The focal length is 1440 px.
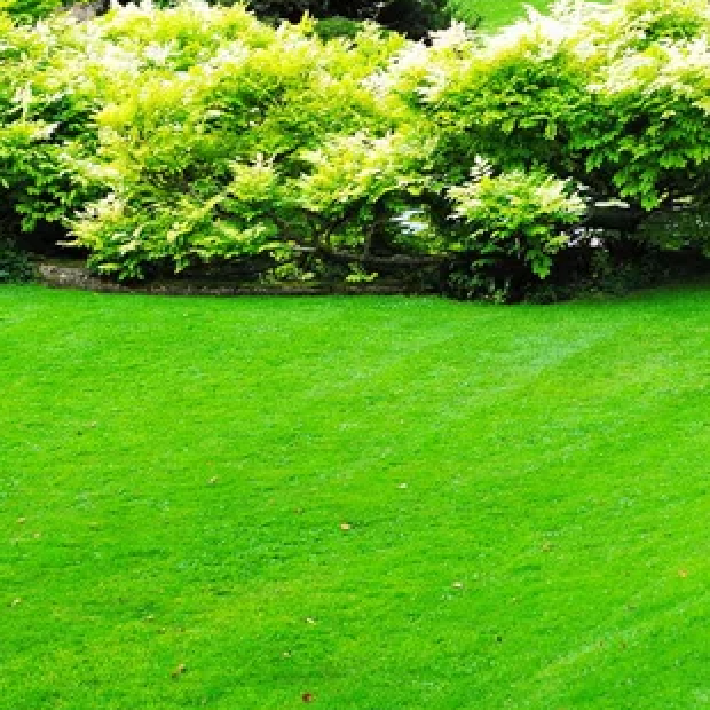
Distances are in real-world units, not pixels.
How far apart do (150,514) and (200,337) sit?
3.17 m

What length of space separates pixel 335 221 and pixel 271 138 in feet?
2.98

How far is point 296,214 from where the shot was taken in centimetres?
1221

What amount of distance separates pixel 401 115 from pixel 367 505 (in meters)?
5.24

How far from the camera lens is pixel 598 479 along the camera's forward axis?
7.54 metres

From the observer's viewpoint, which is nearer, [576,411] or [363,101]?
[576,411]

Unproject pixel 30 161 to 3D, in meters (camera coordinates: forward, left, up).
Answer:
(12.79, 2.88, 1.72)

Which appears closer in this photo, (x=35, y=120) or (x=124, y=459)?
(x=124, y=459)

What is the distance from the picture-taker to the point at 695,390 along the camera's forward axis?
8708mm

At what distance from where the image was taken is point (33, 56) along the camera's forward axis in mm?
13825

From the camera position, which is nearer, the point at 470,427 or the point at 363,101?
the point at 470,427

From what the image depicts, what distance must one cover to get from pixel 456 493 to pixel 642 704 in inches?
108

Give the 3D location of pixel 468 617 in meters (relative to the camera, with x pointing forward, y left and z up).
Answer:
(6.19, -0.48, -1.11)

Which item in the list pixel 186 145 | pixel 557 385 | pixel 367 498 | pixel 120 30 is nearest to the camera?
pixel 367 498

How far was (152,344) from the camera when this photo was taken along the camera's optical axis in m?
10.5

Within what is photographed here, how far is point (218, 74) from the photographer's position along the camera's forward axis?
40.1 feet

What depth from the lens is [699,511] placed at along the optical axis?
22.3 feet

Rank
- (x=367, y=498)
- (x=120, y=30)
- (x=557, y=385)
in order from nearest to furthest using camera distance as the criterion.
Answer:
(x=367, y=498)
(x=557, y=385)
(x=120, y=30)

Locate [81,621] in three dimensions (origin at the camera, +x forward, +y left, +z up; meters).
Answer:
(6.45, 1.20, -1.17)

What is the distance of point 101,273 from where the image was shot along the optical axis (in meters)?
12.4

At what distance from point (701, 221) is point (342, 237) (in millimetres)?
2992

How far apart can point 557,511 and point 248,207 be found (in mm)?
5534

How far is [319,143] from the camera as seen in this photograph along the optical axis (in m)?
12.2
